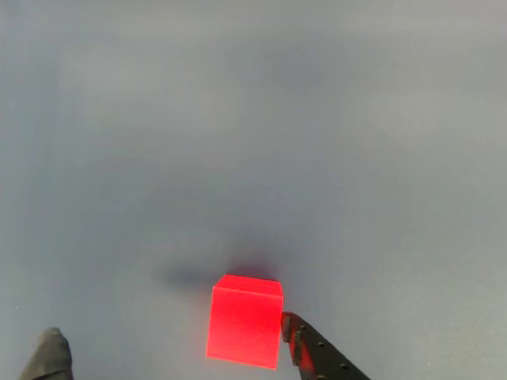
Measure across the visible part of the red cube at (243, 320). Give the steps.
Real size ≈ 3.2 cm
Edges: (209, 317), (280, 325)
Size in the image = √((280 − 209)² + (325 − 317)²) = 71 px
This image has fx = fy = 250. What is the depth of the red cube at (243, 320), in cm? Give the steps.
Depth = focal length × real size / size in the image = 250 × 3.2 / 71 = 11.3 cm
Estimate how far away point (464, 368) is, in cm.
14.1
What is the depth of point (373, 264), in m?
0.144
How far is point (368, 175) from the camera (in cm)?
14.4
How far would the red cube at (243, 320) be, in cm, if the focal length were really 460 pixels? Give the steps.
Depth = focal length × real size / size in the image = 460 × 3.2 / 71 = 20.7 cm
